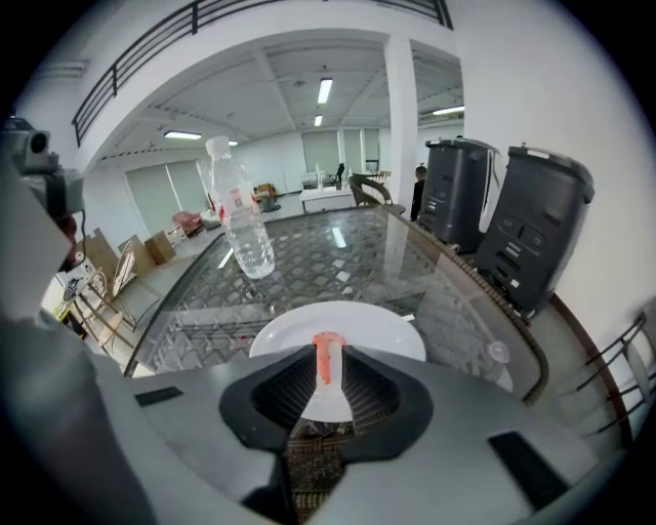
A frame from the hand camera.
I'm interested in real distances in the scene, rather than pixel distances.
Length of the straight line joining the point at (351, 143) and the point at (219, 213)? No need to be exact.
The point at (219, 213) lies at a distance from the point at (351, 143) of about 6155 millimetres.

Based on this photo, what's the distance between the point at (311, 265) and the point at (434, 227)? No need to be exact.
distance from the point at (311, 265) to the point at (434, 227) is roughly 1551 millimetres

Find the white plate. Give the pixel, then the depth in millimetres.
(385, 331), 158 millimetres

